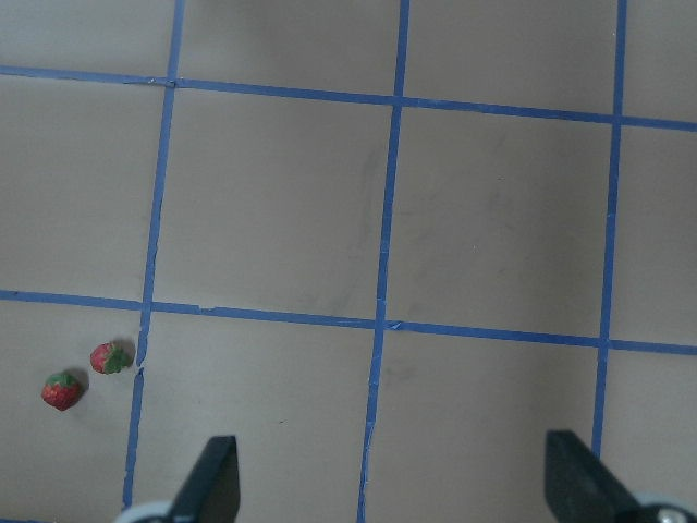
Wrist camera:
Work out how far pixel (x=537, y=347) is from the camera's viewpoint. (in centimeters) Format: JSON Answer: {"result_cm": 53}
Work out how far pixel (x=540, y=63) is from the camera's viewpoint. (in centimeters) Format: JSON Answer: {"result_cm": 54}
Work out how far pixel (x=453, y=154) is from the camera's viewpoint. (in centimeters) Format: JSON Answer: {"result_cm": 53}
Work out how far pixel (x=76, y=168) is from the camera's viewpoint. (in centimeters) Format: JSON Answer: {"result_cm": 53}
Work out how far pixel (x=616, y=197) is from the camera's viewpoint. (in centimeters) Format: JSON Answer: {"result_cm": 53}
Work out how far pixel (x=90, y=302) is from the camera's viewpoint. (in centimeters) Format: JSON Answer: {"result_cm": 53}
